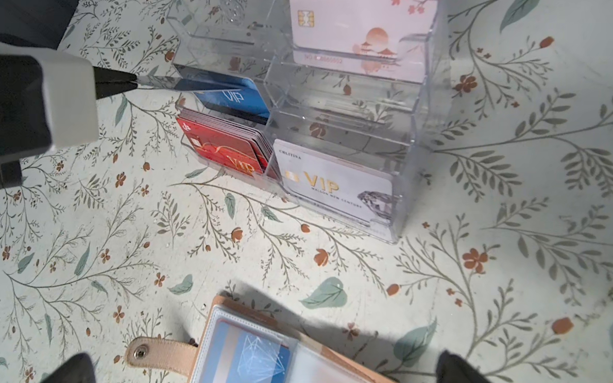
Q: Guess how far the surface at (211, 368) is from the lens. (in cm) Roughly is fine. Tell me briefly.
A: The surface at (211, 368) appears at a camera distance of 24 cm.
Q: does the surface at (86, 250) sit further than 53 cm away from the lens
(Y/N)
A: N
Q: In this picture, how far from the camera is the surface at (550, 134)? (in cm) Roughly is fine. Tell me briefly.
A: The z-distance from the camera to the surface at (550, 134) is 23 cm.
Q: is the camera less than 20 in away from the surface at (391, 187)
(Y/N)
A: Y
